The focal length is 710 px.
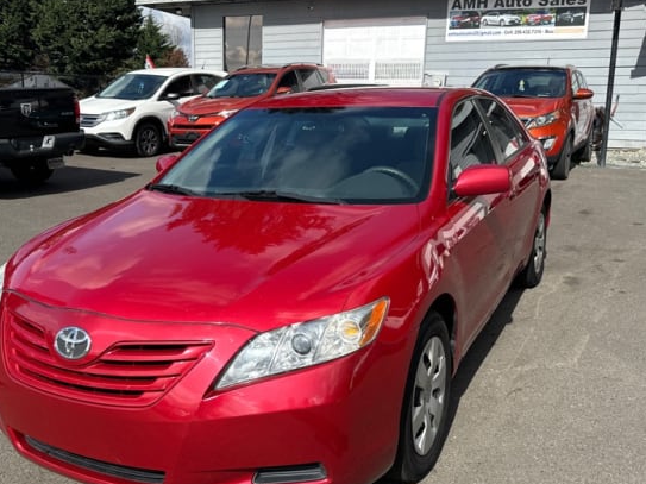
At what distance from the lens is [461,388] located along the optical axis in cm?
378

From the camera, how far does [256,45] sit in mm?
18551

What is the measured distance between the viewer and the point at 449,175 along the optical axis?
349cm

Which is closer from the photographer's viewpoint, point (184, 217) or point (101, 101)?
point (184, 217)

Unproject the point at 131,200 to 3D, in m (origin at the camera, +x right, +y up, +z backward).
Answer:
(-1.01, 0.22, -3.70)

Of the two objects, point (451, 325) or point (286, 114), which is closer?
point (451, 325)

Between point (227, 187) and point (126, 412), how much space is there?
1628 millimetres

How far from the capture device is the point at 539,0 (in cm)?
1526

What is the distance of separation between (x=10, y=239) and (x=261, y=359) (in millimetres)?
5463

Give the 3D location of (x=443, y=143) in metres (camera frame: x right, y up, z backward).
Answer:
(0.61, 0.50, -3.62)

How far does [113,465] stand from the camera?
241cm

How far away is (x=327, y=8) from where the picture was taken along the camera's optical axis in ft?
56.9

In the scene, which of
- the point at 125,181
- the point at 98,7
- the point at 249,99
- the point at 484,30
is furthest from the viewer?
the point at 98,7

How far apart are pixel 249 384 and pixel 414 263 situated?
864mm

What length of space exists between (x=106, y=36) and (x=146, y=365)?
3263 centimetres

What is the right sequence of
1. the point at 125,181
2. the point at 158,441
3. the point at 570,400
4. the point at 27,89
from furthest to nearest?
the point at 125,181 > the point at 27,89 > the point at 570,400 > the point at 158,441

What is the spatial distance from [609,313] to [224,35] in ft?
51.6

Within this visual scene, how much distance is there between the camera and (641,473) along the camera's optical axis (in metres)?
3.00

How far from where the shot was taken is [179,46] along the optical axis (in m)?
58.0

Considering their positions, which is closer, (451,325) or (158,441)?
(158,441)

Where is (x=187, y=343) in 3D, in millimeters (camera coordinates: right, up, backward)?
(-447, -333, -2313)

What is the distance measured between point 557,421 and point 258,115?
2376mm

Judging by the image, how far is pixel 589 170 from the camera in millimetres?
12488
